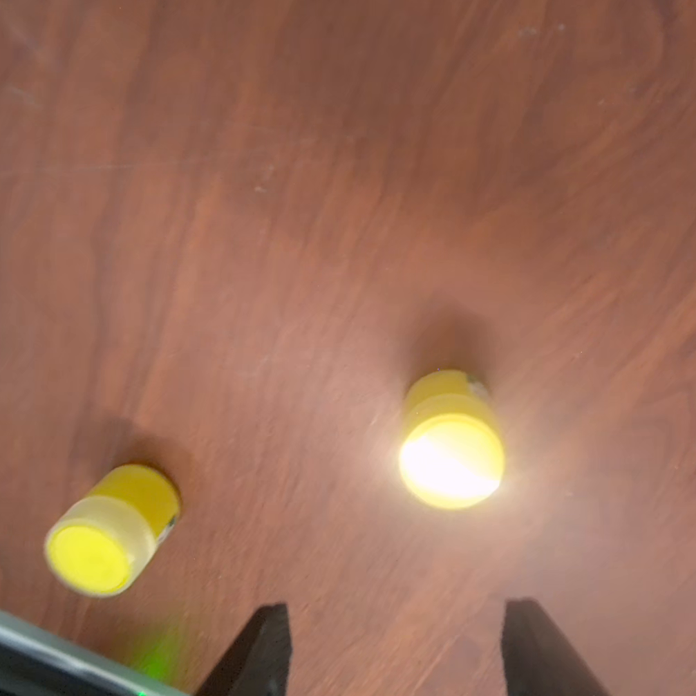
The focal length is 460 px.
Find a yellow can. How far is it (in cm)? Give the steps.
Pixel: (104, 539)
Opposite edges: (81, 499), (149, 560)
Size in the image = √((149 - 81)² + (560 - 499)²) = 91 px
Actual size ≈ 3.3 cm
Distance = focal length · actual size / size in the image = 460 · 3.3 / 91 = 16.7 cm
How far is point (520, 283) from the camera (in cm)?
15.7
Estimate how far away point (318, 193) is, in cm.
15.1
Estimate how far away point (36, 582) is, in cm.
22.1
